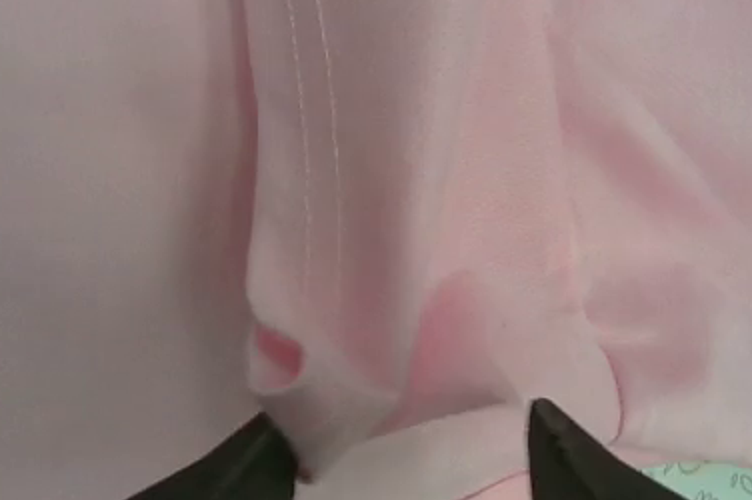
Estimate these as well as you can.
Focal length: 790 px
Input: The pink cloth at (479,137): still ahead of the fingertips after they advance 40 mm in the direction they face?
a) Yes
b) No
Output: a)
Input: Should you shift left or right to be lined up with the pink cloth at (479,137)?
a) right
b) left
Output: a)
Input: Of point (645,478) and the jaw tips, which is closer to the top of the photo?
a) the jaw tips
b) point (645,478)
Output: a)
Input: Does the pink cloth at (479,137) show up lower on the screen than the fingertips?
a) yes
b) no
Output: b)
